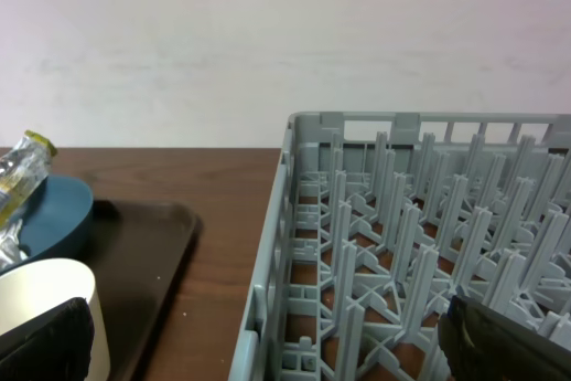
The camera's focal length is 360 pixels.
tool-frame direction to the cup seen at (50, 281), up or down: down
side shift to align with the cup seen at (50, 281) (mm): left: 144
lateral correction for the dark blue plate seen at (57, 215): left
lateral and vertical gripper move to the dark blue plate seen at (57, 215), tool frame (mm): left: 246, down: 127
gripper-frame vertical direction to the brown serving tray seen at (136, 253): down
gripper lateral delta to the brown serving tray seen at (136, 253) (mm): left: 135
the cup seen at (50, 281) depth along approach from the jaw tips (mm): 123
